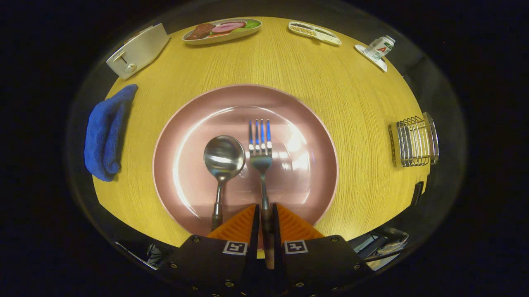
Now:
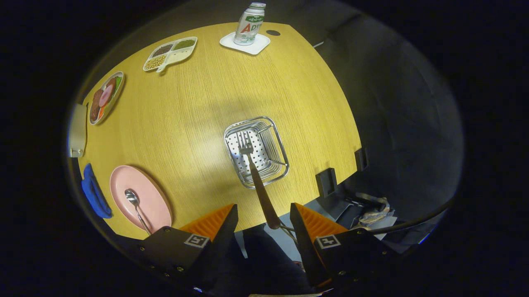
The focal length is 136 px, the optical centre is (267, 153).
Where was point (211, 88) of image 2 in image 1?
[370, 80]
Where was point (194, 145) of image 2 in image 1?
[368, 119]
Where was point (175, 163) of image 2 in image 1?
[348, 128]
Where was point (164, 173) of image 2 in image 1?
[330, 135]
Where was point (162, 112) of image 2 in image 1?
[329, 70]
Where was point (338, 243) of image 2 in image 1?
on the gripper
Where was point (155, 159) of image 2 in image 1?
[321, 111]
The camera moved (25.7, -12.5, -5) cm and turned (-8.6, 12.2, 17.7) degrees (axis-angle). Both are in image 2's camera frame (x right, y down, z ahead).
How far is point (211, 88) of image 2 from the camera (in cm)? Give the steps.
Same point in image 1: (370, 80)
Lens distortion: too large to triangulate
Estimated depth ≈ 26.3 cm
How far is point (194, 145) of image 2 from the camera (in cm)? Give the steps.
Same point in image 1: (368, 119)
Lens distortion: too large to triangulate
Estimated depth ≈ 25.2 cm
